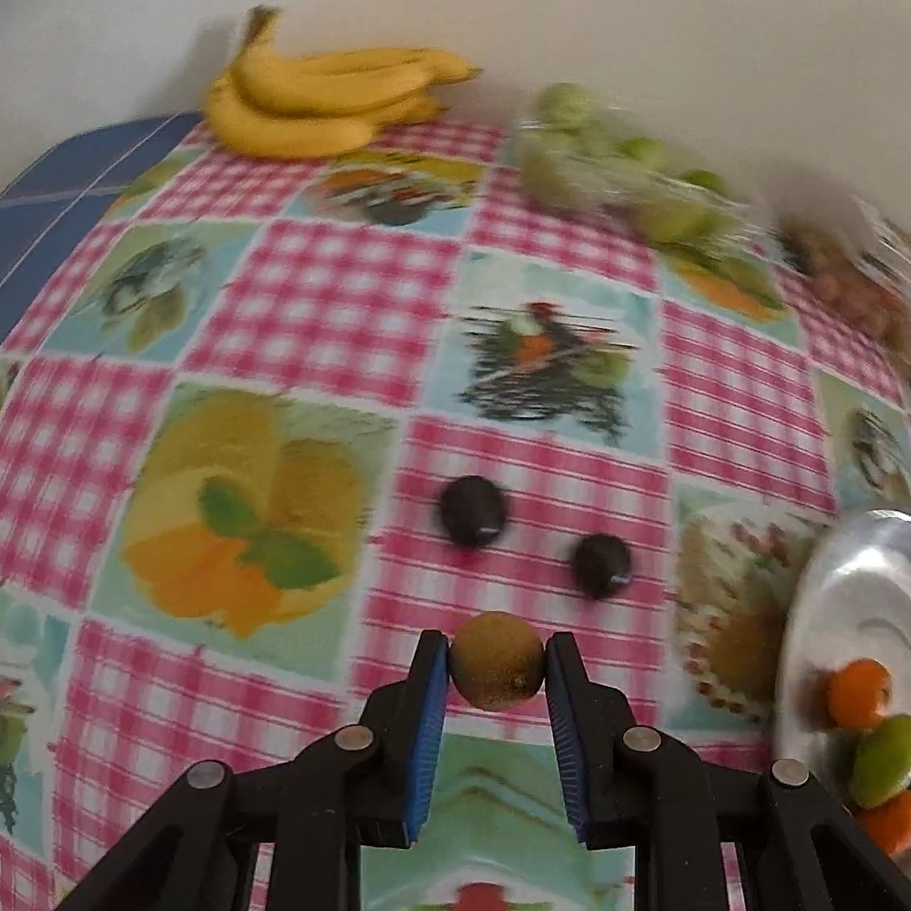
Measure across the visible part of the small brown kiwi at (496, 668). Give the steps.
Real span ~ 2.4 cm
Edges: (496, 612), (496, 711)
Span in pixels = 711 - 612 = 99 px
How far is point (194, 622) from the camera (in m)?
0.162
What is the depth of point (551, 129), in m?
0.264
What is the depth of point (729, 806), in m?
0.062
